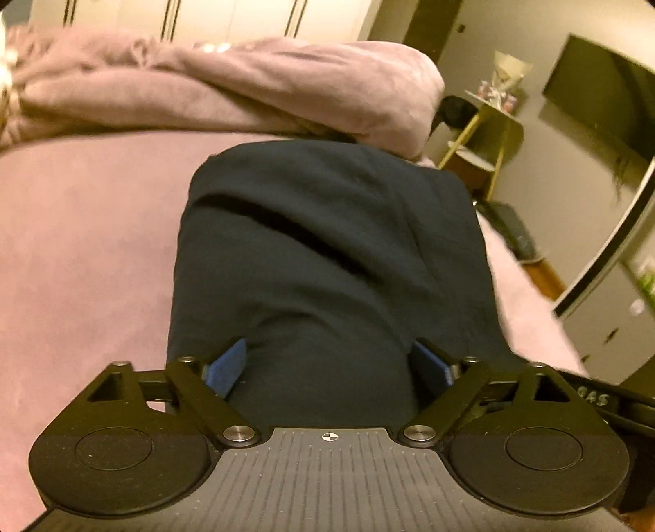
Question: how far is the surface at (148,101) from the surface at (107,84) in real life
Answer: 11.3 cm.

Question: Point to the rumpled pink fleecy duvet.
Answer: (246,90)

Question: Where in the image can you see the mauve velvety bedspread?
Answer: (82,246)

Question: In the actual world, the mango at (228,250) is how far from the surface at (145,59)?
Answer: I can't tell, because I don't see any mango.

